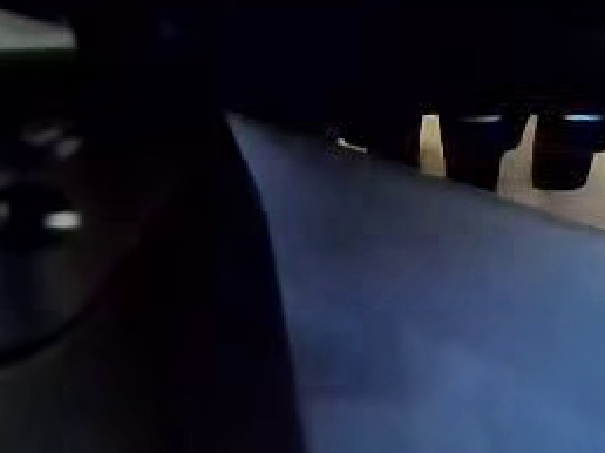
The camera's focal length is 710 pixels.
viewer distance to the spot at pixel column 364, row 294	4.8 inches
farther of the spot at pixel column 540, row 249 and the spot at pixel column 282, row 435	the spot at pixel column 540, row 249
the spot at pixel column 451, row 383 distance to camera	4.7 inches
